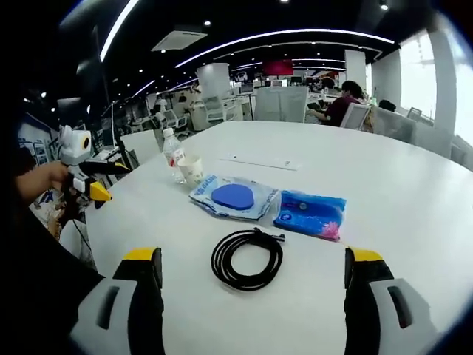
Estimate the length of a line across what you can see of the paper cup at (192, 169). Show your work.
Actual size: about 5.8 cm
Edges: (183, 175), (201, 165)
Size in the image = sqrt((201 - 183)^2 + (175 - 165)^2) = 21 px
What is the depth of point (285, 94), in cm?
102.0
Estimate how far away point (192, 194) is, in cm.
39.9
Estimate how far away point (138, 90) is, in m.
4.113
